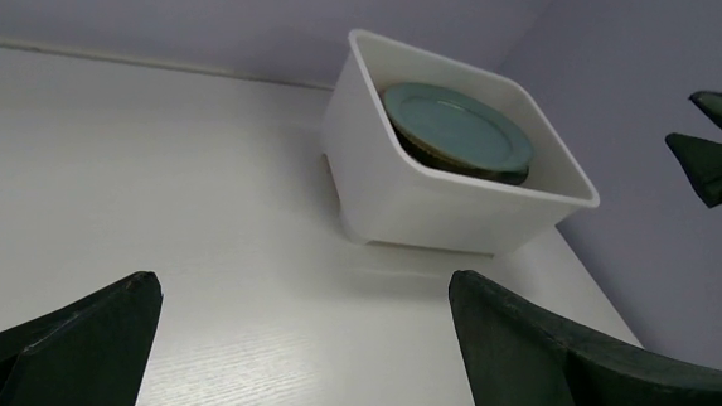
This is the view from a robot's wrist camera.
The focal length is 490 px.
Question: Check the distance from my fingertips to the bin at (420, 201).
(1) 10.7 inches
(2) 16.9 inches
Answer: 2

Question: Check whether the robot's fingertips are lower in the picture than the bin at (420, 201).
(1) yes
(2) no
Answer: 1

